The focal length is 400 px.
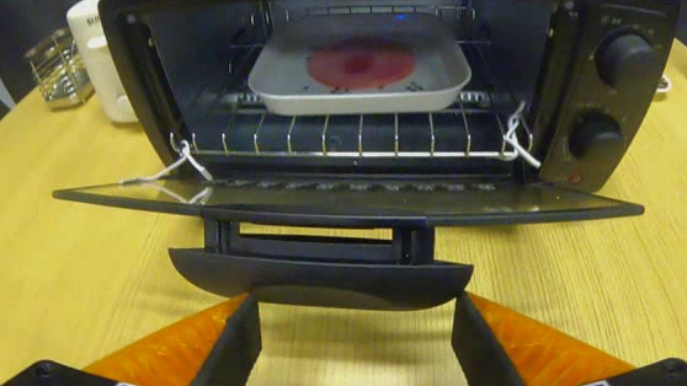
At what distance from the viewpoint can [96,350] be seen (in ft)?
0.619

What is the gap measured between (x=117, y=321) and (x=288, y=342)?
111mm

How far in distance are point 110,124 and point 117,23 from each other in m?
0.275

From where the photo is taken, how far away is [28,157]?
0.346 m

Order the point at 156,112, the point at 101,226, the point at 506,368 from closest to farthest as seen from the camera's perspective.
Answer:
the point at 506,368, the point at 156,112, the point at 101,226

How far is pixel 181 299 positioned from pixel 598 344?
24.4cm

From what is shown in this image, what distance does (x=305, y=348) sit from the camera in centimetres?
19.7

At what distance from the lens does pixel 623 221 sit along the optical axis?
0.757 feet

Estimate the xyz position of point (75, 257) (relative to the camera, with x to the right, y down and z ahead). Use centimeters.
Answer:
(-20.1, 6.4, 24.5)

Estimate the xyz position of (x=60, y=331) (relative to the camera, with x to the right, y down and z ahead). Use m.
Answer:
(-0.186, 0.114, 0.195)

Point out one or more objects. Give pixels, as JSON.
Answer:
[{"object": "toaster oven", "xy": [390, 59]}]

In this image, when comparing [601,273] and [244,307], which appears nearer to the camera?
[244,307]

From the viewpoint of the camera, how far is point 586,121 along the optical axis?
18.0cm

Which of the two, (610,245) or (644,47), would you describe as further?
(610,245)

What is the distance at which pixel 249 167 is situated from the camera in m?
0.235

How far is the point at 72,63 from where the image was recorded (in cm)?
43.6

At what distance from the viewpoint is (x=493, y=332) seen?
113 millimetres

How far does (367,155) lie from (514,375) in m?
0.167
